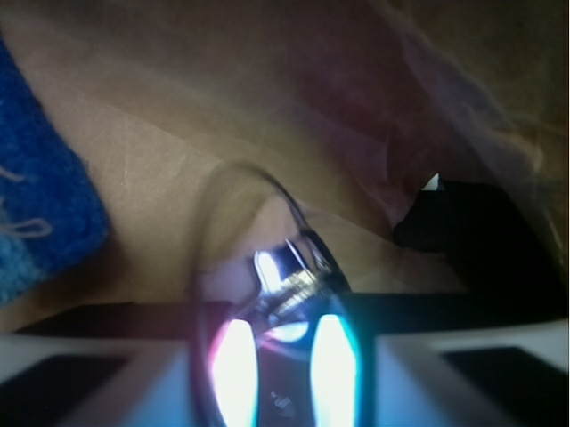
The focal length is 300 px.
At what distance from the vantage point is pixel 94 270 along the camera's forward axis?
6.1cm

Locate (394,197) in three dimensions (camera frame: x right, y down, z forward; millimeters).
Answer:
(35, -6, 82)

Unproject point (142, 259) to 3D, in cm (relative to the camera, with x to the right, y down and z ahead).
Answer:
(-2.9, 0.9, 6.5)

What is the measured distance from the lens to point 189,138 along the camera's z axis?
2.73 inches

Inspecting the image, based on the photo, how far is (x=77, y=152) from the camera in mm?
61

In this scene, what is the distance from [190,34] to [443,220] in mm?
79

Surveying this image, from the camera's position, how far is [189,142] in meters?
0.069

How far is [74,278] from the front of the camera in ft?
0.197

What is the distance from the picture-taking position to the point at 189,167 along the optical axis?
0.227ft

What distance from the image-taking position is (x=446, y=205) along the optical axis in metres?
0.078

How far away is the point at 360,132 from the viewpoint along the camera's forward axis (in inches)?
3.14

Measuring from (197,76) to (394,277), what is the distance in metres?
0.074

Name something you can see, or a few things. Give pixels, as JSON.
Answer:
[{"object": "sponge", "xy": [40, 205]}, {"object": "silver keys", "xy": [289, 283]}]

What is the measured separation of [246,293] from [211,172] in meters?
0.030

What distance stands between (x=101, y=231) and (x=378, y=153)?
72mm
